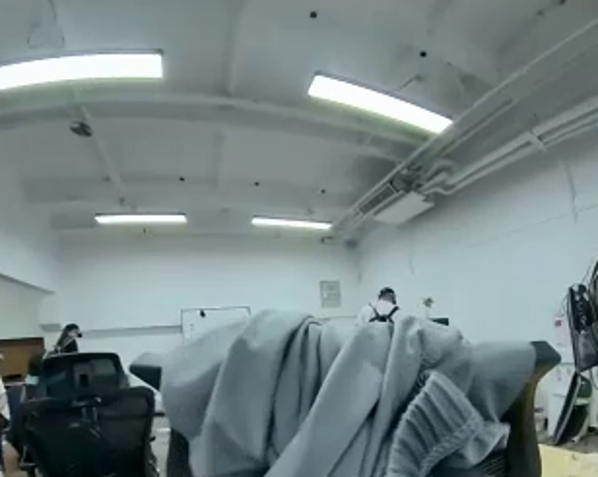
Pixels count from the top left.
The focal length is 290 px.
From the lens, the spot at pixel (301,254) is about 555.8 centimeters away.
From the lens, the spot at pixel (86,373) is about 86.2 centimeters away.
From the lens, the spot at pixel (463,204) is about 362.3 centimeters away.
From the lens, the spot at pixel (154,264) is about 489.4 centimeters away.
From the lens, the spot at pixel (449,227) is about 379.9 centimeters away.
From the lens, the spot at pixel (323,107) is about 328.5 centimeters away.
